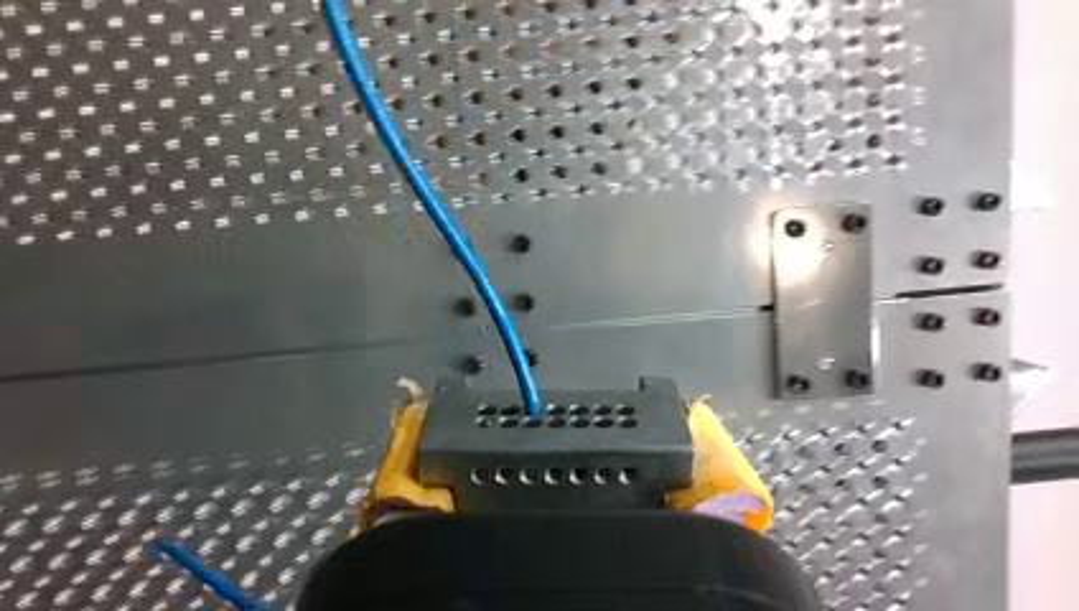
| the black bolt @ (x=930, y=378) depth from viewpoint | 40.3 cm |
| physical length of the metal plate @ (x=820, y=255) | 9.9 cm |
